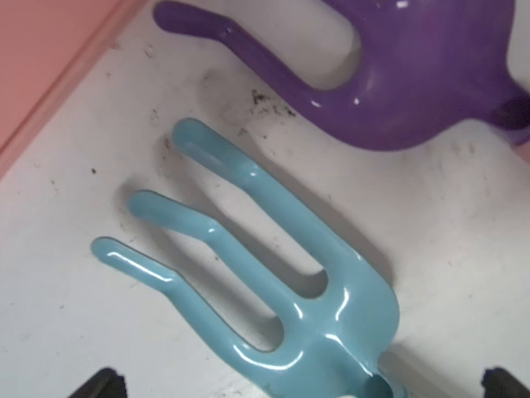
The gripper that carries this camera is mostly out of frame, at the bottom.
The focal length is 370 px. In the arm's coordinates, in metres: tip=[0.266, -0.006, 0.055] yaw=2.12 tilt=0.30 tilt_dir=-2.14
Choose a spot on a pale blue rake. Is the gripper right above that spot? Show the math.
Pale blue rake: at (316, 323)
Going straight down, the gripper lands at: (315, 299)
Offset right in the picture: about 0.001 m
Offset up in the picture: about -0.009 m
Picture right, in the arm's axes = (cos(yaw), sin(yaw)) = (cos(2.12), sin(2.12)) = (-0.522, 0.853)
Picture up, in the arm's axes = (-sin(yaw), cos(yaw)) = (-0.853, -0.522)
Move = offset right * picture right + offset up * picture up = 0.001 * (-0.522, 0.853) + (-0.009) * (-0.853, -0.522) = (0.007, 0.006) m
New position = tip + move = (0.266, -0.006) + (0.007, 0.006) = (0.273, 0.000) m
Distance to move = sqrt(0.007^2 + 0.006^2) = 0.009 m
Lined up (within 0.02 m)? 0.009 < 0.02, so yes
